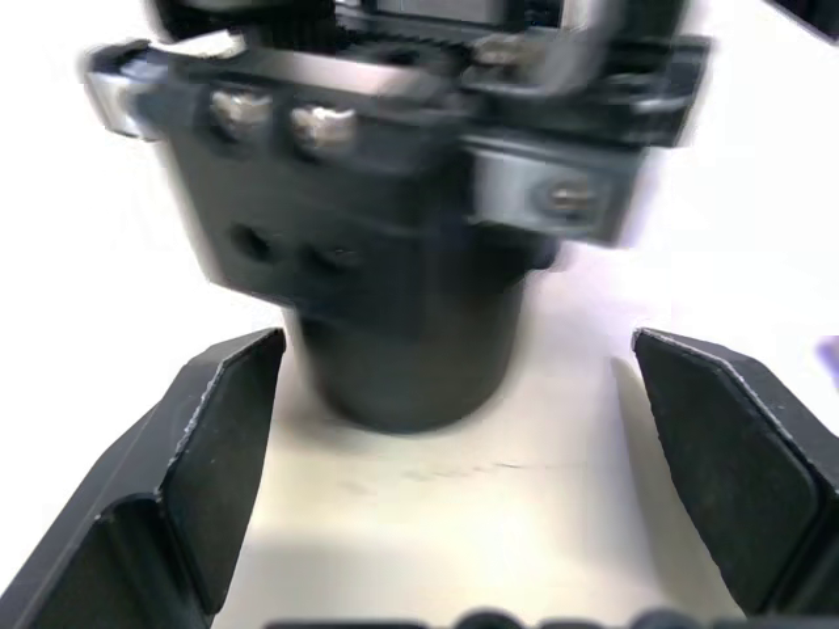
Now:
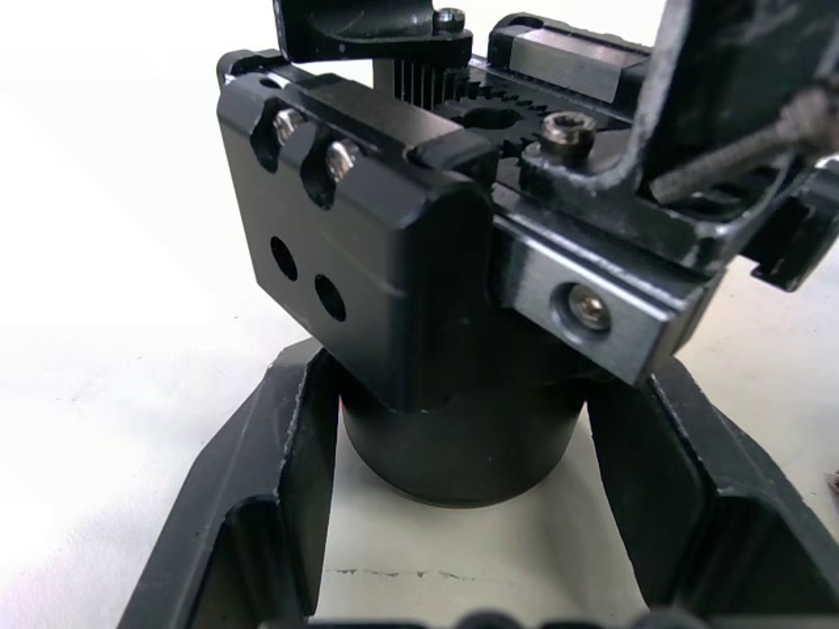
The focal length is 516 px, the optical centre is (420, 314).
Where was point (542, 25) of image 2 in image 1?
out of view
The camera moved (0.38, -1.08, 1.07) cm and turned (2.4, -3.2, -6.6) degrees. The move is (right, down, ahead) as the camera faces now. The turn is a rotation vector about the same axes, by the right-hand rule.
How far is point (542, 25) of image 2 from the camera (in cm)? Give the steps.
In image 1: out of view, so can't triangulate
Estimated depth: about 7.7 cm
